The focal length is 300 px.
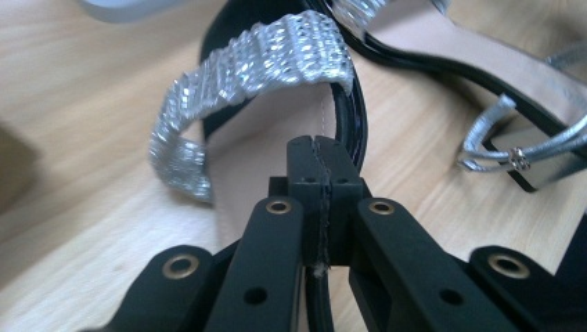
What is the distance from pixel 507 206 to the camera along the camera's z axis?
204 mm

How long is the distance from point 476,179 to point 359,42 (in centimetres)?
12.9

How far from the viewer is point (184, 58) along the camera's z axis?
0.643 feet

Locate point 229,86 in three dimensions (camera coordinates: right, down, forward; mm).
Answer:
(-21, -27, 100)

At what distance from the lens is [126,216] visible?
151 millimetres

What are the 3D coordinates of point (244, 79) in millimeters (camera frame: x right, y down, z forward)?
(-16, -29, 99)

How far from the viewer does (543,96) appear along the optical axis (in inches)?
7.25

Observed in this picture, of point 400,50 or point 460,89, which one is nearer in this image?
point 400,50

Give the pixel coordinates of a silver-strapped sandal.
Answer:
(277, 83)

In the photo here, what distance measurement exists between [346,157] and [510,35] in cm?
29.3

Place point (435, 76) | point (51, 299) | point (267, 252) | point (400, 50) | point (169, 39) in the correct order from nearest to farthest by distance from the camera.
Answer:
point (267, 252), point (51, 299), point (169, 39), point (400, 50), point (435, 76)

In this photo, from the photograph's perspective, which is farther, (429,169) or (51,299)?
(429,169)

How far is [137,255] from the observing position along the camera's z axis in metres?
0.145

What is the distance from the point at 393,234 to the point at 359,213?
1.1 cm

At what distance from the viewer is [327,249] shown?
0.289 feet

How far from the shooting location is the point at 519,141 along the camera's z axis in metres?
0.198

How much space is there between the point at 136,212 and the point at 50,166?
0.050 meters

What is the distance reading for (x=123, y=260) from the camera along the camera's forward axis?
0.469ft

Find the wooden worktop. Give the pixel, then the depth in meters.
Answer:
[85,139], 0.162 meters
